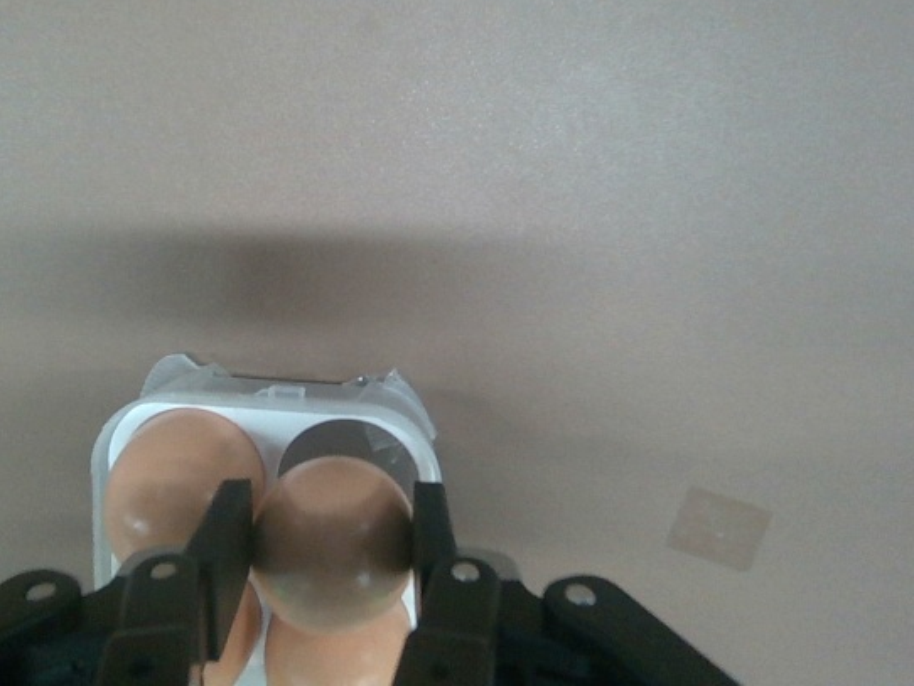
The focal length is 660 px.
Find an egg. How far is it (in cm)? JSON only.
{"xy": [334, 518], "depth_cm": 14.3}
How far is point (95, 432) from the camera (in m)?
0.22
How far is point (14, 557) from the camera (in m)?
0.23
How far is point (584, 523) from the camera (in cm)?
22.0
